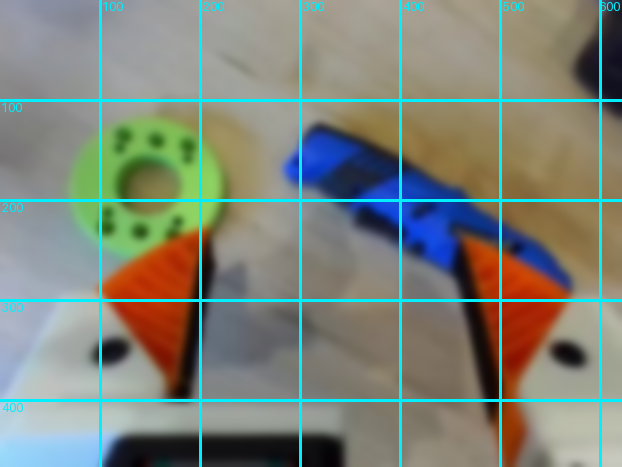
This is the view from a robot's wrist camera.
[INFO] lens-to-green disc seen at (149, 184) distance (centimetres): 30.9
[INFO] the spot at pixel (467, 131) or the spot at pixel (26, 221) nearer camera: spot at pixel (26, 221)
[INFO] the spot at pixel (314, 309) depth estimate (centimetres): 31.3
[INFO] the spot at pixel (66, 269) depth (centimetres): 29.6
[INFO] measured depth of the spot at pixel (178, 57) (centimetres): 33.0
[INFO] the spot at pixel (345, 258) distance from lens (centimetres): 32.2
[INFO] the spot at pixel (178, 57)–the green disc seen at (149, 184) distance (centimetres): 9.3
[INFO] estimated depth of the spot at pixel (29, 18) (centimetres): 31.9
